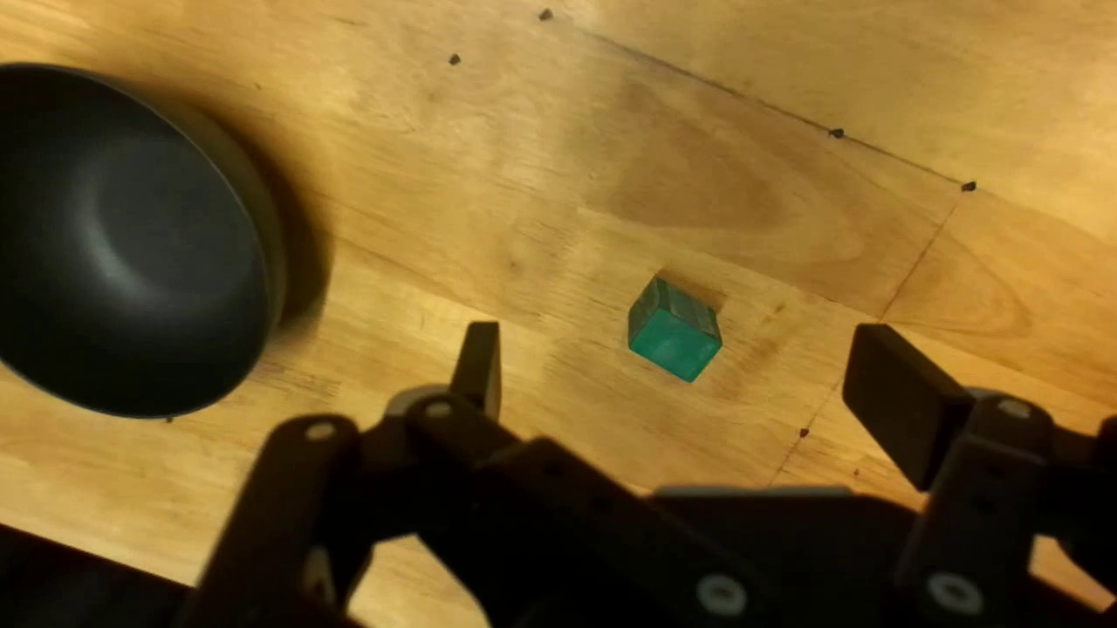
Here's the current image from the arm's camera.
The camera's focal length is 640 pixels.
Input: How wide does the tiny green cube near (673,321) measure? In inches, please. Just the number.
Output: 1.9
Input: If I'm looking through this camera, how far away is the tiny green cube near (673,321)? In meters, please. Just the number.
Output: 0.297
